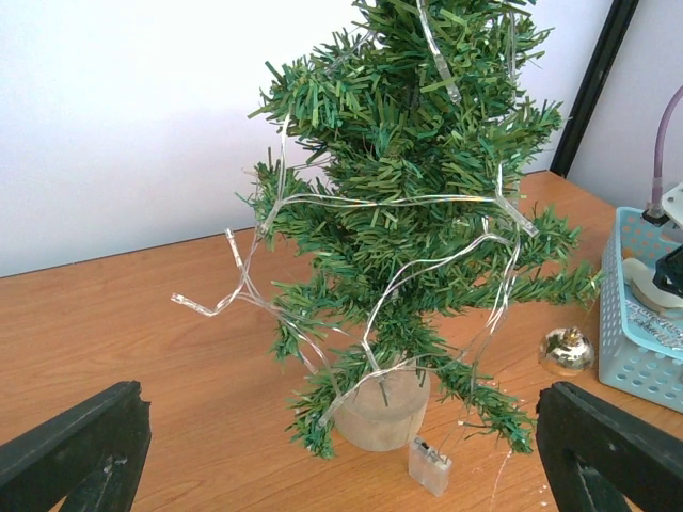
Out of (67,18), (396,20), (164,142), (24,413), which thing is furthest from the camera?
(164,142)

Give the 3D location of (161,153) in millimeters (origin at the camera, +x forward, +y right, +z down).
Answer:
(586, -249, -147)

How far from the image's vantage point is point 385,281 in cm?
30.1

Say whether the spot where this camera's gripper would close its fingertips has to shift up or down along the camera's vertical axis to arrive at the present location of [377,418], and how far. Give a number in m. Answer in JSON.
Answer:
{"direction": "down", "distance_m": 0.105}

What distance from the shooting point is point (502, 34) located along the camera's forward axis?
8.19 inches

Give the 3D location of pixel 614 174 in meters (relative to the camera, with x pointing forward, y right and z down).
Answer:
(0.829, 0.554, -0.166)

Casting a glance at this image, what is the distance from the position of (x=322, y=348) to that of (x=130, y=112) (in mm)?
392

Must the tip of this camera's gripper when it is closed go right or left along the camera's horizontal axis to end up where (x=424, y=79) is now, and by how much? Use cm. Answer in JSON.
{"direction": "right", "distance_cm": 3.9}

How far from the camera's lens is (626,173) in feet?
2.644

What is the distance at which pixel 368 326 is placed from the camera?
245mm

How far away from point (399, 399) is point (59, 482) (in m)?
0.336

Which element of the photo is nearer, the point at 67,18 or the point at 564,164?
the point at 67,18

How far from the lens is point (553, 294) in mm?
284

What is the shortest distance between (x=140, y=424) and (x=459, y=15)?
0.198 metres

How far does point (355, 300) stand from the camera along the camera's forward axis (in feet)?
0.893

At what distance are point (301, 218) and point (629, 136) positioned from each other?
814mm

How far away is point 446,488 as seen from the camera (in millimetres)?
363

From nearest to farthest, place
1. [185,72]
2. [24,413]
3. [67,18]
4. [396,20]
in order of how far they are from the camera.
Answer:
[396,20]
[24,413]
[67,18]
[185,72]

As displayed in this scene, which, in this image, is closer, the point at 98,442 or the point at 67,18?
the point at 98,442

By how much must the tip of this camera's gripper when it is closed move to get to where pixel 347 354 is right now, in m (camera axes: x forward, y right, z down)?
(0.192, 0.005, 0.032)

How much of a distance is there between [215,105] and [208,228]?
20.2 centimetres

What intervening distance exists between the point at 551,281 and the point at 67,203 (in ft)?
1.981

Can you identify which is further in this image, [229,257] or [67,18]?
[229,257]

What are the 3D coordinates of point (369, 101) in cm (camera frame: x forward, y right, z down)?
(21.8, 1.7, -8.1)

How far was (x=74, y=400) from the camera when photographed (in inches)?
16.55

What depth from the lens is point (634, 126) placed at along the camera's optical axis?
77.5 cm

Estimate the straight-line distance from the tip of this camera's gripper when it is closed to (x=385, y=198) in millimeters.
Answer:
130
